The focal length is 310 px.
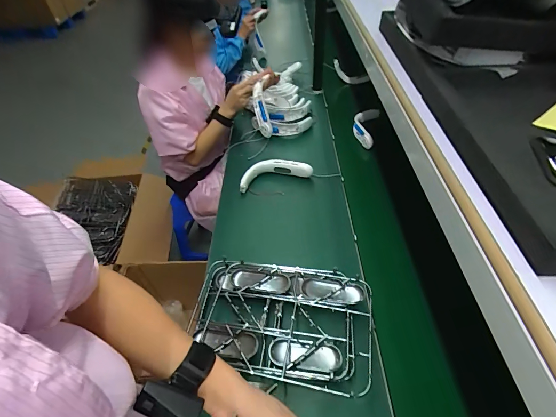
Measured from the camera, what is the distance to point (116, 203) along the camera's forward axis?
4.848 ft

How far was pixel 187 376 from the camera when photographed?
0.368m

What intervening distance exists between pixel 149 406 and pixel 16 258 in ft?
0.708

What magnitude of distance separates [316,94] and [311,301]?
3.564 feet

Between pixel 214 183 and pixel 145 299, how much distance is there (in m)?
0.805

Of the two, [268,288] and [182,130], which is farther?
[182,130]

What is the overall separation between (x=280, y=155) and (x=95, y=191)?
1.056 m

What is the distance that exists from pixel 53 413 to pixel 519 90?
1.865 ft

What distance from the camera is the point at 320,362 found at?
1.969ft

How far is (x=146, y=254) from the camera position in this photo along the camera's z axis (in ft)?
5.426

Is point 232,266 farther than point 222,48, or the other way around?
point 222,48

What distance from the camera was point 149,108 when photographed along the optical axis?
3.079 ft

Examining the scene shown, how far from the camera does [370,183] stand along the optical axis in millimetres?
1225

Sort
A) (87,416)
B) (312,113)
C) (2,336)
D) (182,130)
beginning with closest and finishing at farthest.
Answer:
(2,336), (87,416), (182,130), (312,113)

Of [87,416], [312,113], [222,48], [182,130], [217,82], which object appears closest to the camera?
[87,416]

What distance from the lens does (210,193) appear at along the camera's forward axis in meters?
1.173

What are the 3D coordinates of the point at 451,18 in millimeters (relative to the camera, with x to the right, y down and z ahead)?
(210, -231, 379)

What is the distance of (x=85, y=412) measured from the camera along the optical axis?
7.68 inches

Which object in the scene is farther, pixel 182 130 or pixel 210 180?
pixel 210 180

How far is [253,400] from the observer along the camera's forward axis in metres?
0.366

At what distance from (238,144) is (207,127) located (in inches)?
7.21

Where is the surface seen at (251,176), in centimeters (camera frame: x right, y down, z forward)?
(-8.7, -10.4, 100.8)

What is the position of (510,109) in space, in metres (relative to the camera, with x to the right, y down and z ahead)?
(0.291, -0.124, 0.390)
